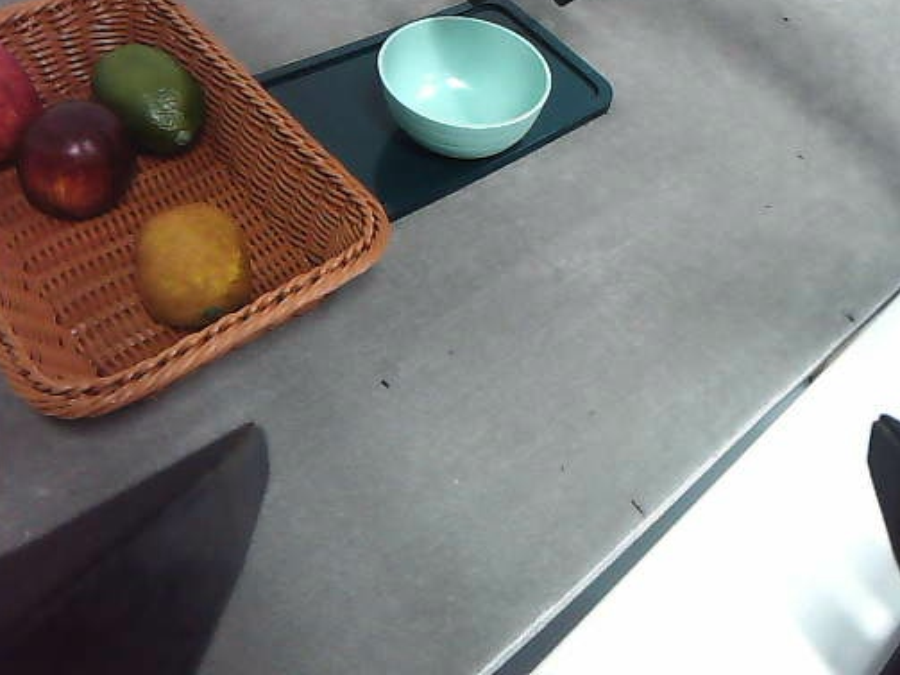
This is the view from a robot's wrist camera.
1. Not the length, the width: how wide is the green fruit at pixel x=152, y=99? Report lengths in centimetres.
4.9 cm.
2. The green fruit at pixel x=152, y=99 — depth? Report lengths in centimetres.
49.0 cm.
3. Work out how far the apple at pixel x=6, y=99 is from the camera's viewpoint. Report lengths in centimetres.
46.2 cm.
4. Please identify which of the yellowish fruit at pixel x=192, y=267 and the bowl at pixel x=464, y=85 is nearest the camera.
The yellowish fruit.
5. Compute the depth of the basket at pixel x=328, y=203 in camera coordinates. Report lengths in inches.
18.8 in.
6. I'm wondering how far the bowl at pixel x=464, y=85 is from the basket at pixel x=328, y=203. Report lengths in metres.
0.192 m.
